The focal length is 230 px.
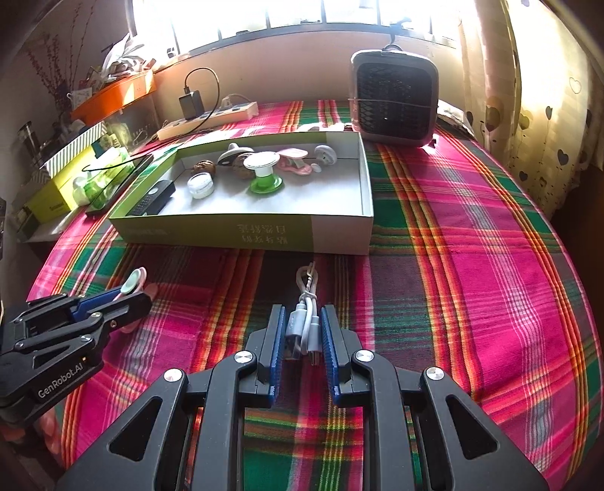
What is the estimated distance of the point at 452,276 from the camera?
13.9 centimetres

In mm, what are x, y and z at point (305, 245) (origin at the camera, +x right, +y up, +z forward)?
(4, 6, 158)

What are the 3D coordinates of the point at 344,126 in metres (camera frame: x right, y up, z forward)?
(0.070, 0.199, 0.321)

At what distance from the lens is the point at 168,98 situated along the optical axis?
505 mm

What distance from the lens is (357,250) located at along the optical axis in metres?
0.155

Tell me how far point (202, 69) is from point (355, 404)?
29.22 inches

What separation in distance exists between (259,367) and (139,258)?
0.180 m

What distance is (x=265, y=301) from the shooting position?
145 mm

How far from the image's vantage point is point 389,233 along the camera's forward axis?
0.172m

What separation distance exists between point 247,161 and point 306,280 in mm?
131

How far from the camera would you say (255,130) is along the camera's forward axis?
0.350m

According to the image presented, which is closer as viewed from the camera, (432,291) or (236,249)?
(432,291)

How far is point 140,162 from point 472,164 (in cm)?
57.0

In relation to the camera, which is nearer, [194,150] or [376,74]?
[376,74]

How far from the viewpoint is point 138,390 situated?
10.5cm

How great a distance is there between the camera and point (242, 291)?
0.498ft

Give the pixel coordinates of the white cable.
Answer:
(304, 321)

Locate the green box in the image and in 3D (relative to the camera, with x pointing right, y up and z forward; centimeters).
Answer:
[264, 230], at (-2.3, 1.5, 15.2)

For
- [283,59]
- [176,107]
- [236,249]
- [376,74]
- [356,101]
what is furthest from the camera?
[176,107]
